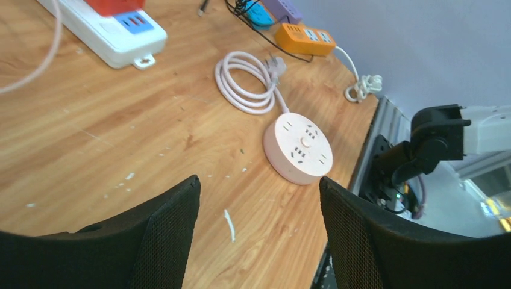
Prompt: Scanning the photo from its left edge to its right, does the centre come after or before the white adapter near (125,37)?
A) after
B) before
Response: A

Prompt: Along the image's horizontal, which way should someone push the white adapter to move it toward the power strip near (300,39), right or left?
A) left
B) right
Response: B

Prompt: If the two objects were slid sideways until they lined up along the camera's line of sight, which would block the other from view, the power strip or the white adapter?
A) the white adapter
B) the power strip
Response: A

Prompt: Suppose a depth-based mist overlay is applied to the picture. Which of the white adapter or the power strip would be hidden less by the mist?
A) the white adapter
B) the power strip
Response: A

